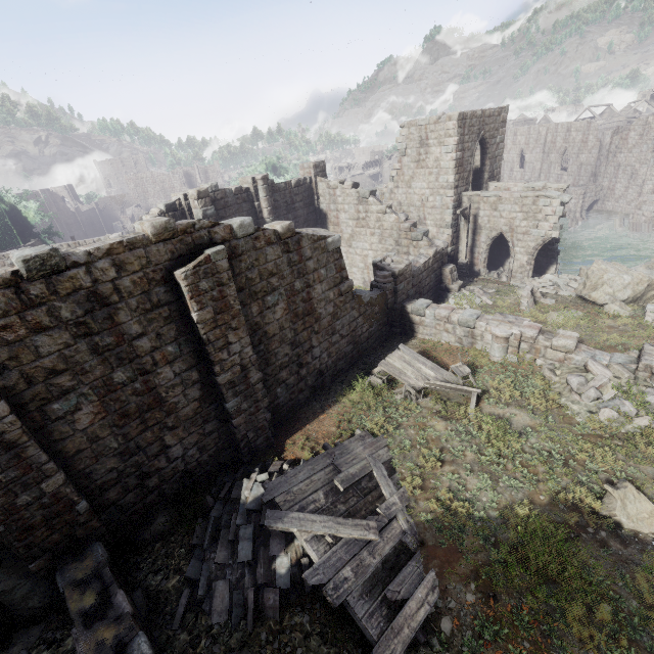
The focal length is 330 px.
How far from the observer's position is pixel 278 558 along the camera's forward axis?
292 inches

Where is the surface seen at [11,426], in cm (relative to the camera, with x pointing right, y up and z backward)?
(-583, -184, -605)

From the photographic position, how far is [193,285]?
7.87 m

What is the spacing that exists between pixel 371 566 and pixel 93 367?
7264mm

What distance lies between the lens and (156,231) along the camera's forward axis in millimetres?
7266

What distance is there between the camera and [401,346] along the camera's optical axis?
13383mm

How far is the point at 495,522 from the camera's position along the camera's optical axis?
7719mm

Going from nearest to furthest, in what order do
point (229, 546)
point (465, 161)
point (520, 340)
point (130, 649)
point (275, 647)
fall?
point (130, 649) → point (275, 647) → point (229, 546) → point (520, 340) → point (465, 161)

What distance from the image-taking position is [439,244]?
60.6 feet

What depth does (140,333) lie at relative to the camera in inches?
300

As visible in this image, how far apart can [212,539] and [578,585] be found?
7.94 meters

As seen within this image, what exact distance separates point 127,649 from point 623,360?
1510 cm

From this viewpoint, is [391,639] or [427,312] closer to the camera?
[391,639]

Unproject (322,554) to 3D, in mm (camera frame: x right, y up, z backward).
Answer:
(-95, -4693, -6750)

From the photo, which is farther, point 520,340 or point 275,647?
point 520,340

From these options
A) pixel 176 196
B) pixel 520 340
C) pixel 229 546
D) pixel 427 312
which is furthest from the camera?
pixel 176 196

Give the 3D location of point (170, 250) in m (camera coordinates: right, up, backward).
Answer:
(-3.67, 1.78, -7.65)

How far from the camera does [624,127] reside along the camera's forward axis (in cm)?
5653

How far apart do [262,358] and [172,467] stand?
395cm

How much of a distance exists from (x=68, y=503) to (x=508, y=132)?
218ft

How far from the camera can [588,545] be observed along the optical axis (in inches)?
275

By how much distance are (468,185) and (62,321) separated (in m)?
23.2

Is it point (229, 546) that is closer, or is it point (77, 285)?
point (77, 285)
